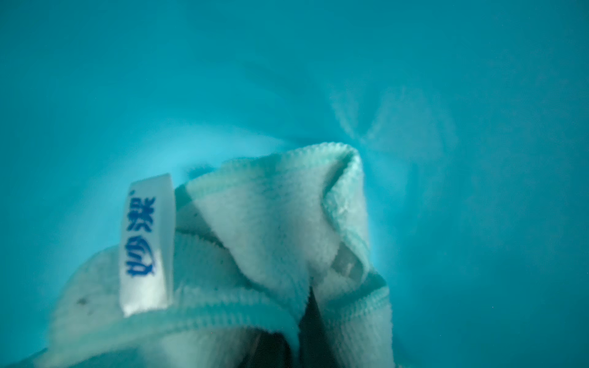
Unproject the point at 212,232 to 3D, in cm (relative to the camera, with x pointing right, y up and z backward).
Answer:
(-3.1, -1.9, -8.1)

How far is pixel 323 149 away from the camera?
8.2cm

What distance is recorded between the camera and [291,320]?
67 millimetres

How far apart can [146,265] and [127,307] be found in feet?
0.04

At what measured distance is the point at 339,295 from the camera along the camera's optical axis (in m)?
0.08

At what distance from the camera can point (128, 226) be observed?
0.06 m

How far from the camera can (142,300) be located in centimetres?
5.9

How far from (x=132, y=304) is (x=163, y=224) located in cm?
2.2

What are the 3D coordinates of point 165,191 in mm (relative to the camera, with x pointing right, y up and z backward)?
(-43, -4, -71)

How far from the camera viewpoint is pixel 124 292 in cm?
5.8

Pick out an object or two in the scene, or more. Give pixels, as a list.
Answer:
- cloth (271,223)

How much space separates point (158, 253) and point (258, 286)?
0.03 metres

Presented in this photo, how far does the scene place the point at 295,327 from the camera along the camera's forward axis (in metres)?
0.07

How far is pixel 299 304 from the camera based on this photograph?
71 millimetres
